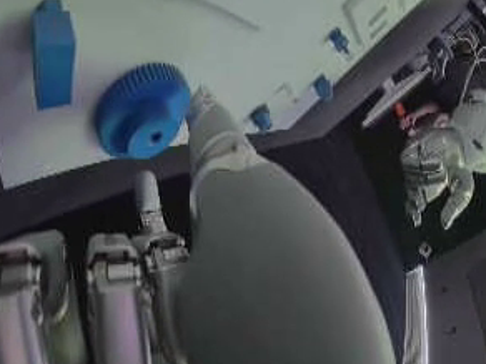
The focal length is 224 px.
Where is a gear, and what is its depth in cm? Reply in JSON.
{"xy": [142, 112], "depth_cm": 11.5}
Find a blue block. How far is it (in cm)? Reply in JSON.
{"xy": [55, 52], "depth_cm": 5.0}
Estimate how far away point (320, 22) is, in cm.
14.7
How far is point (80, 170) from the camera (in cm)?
16.0
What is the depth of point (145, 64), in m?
0.108
